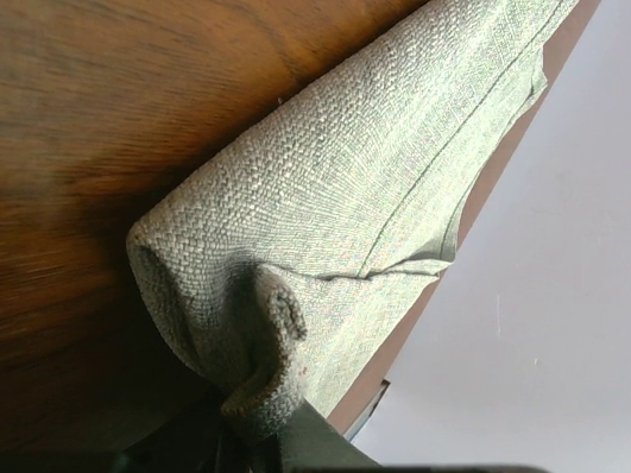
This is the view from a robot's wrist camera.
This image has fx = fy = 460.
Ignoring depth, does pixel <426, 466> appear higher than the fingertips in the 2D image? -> No.
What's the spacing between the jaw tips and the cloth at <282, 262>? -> Estimated at 3.8 centimeters.
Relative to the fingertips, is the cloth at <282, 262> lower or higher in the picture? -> In the picture, the cloth at <282, 262> appears higher than the fingertips.
